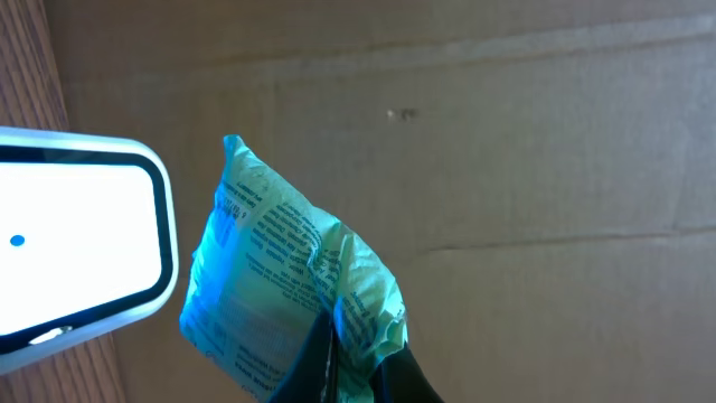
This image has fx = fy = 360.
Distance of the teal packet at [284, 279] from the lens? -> ~4.1 inches
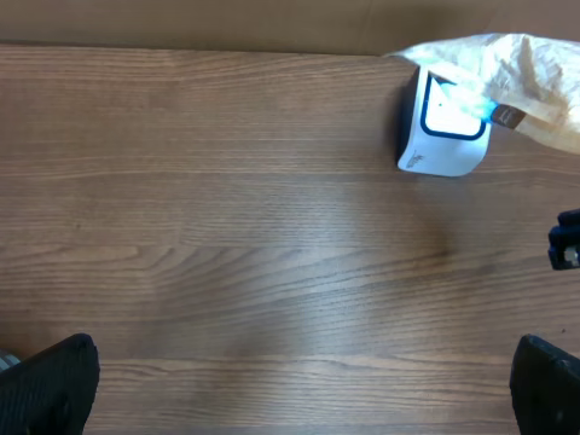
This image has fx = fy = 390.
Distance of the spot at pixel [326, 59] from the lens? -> ~20.1 inches
